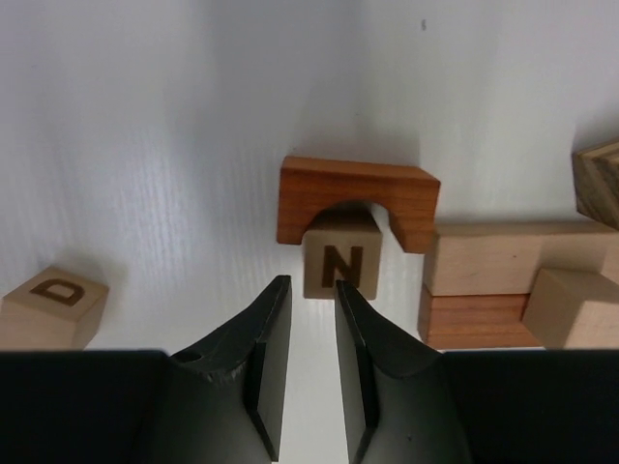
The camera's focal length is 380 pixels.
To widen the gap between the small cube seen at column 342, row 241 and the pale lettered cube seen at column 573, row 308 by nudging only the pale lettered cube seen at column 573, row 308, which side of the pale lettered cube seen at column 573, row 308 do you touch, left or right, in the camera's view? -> Left.
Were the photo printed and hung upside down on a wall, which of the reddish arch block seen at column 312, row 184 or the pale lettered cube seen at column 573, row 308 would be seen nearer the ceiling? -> The pale lettered cube.
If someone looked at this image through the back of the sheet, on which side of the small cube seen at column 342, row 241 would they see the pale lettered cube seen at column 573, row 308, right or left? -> Left.
